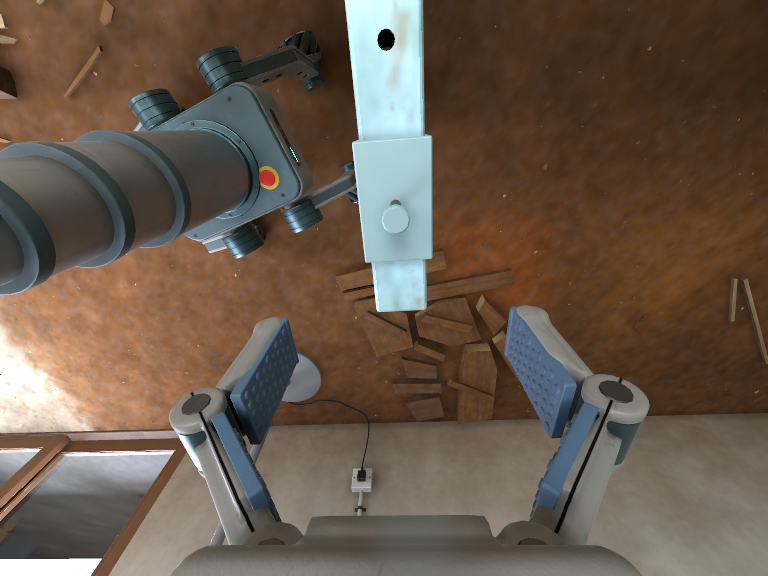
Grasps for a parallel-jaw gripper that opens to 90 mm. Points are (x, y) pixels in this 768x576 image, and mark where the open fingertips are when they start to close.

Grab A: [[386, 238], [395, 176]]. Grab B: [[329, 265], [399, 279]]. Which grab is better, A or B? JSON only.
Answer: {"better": "A", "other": "misses"}

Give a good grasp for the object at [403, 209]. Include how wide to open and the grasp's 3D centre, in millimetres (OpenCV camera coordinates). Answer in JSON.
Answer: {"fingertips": [[368, 210], [423, 208]], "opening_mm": 39, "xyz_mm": [8, -56, 218]}

